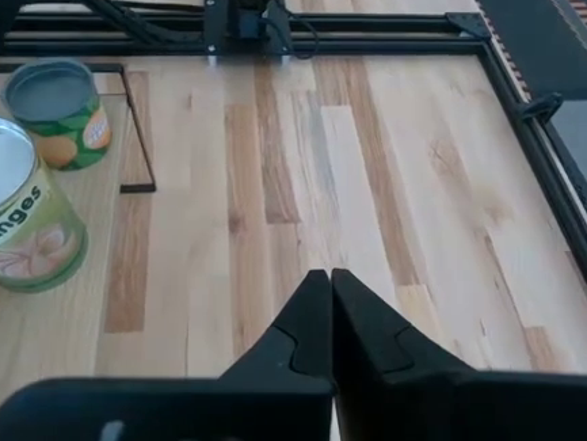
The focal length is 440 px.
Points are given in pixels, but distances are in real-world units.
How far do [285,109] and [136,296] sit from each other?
321 millimetres

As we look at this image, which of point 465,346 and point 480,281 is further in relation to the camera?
point 480,281

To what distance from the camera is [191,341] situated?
0.435 m

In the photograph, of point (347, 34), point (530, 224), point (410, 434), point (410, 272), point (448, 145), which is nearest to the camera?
point (410, 434)

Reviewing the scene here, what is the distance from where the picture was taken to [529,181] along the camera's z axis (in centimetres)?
58.7

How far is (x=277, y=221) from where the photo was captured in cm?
51.6

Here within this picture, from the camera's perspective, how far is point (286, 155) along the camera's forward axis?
56.9 cm

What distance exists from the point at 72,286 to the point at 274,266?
228mm

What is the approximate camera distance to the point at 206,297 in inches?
18.08

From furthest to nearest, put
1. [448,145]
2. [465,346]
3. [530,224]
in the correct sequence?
[448,145] → [530,224] → [465,346]

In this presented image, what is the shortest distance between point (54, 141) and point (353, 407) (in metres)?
0.315

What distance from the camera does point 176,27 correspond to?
0.668 m

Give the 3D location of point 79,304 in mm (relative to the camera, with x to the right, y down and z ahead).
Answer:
(-146, 57, 294)

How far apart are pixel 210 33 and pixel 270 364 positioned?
2.163ft

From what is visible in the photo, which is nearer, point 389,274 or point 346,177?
point 389,274

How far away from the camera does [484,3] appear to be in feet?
7.960

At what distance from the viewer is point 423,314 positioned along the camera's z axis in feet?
1.560

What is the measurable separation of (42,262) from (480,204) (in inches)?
19.25

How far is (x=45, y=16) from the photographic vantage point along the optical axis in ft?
2.086

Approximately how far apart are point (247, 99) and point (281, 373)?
590 millimetres

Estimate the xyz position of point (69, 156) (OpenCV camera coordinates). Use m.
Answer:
(-0.173, -0.049, 0.332)

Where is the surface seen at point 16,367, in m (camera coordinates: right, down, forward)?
(-0.174, 0.092, 0.269)
